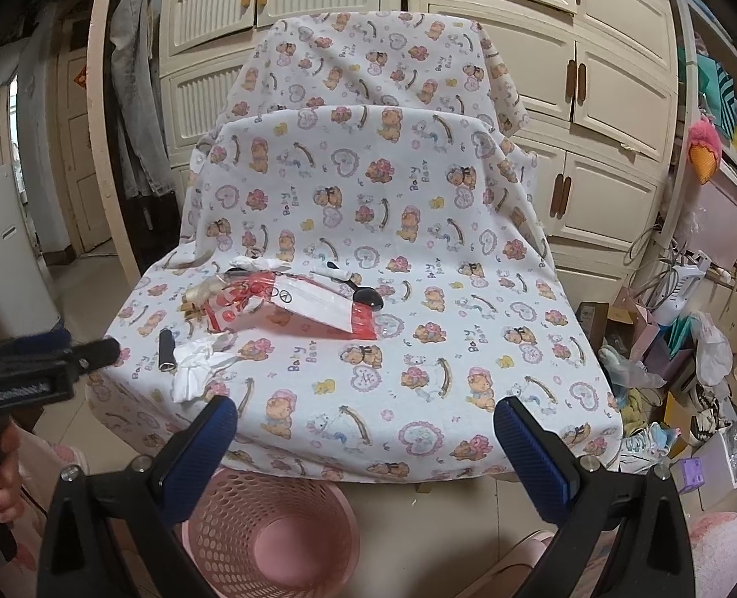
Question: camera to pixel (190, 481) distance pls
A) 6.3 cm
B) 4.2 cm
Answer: A

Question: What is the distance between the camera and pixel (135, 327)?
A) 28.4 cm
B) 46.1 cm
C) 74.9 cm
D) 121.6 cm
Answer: A

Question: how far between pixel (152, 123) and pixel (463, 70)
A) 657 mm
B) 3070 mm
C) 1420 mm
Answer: A

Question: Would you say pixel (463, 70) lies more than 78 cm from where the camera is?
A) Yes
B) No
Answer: B

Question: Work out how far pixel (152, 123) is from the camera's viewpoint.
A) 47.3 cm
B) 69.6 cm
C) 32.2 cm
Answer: A

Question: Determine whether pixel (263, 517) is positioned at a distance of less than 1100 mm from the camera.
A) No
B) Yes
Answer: B

